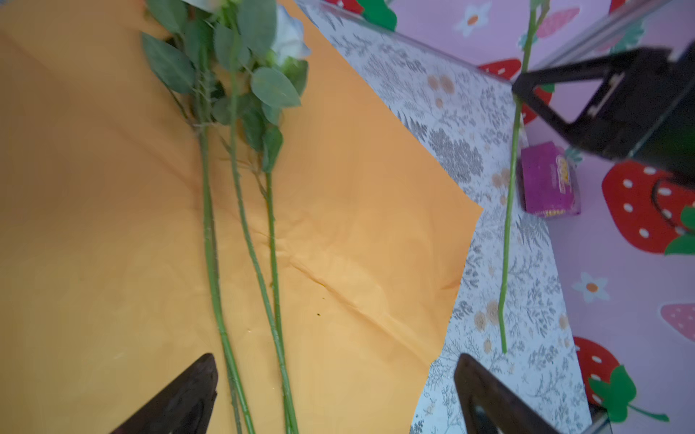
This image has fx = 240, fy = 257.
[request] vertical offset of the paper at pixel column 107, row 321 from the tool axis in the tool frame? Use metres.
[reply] Move 0.069 metres down.
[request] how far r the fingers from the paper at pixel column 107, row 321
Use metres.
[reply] Something like 0.221 metres.
